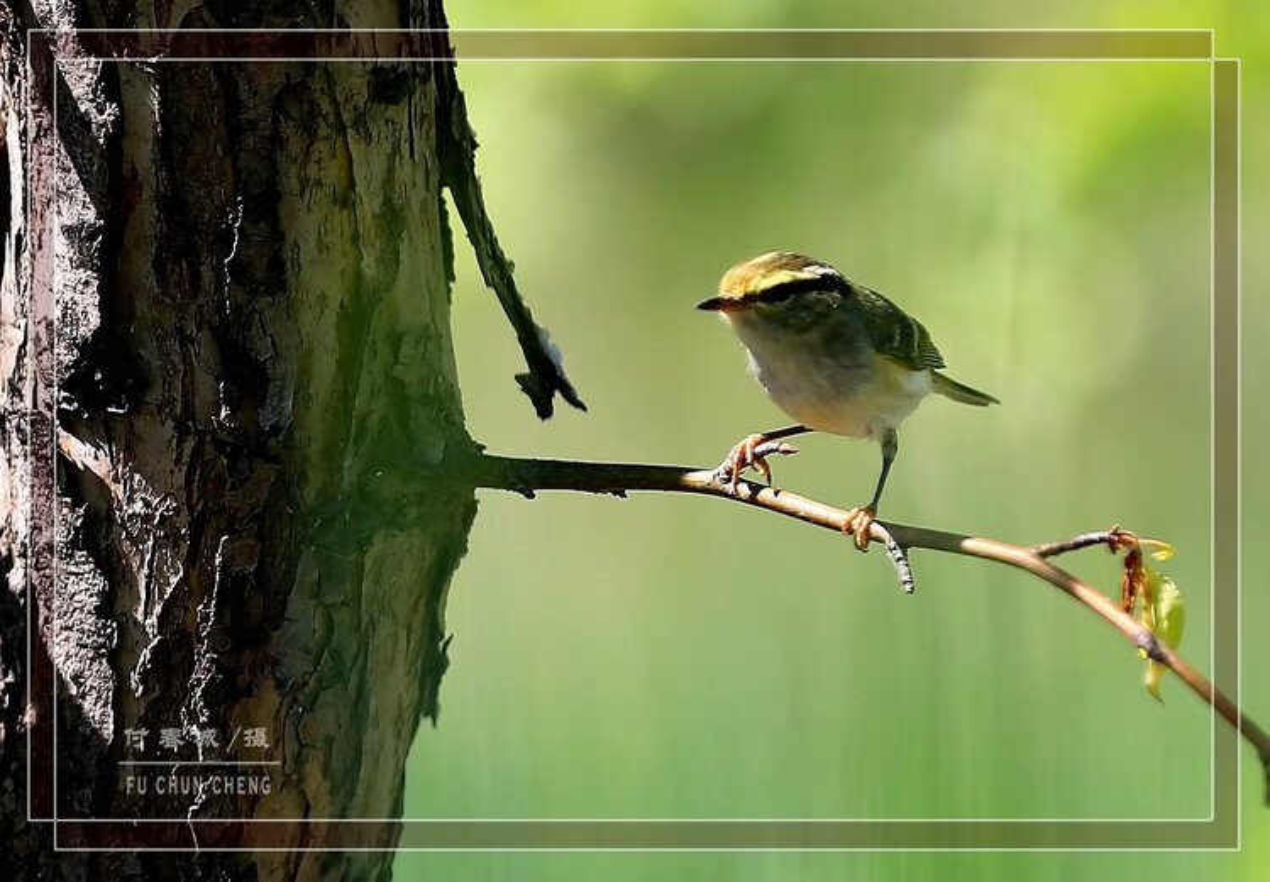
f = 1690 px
How long do you think the yellow-green leaf @ x=1162, y=622 is? A rough figure will do.
=> It measures roughly 1 inch.
Which of these is closer to the viewer: the yellow-green leaf @ x=1162, y=622 or the small bird?
=> Should be the yellow-green leaf.
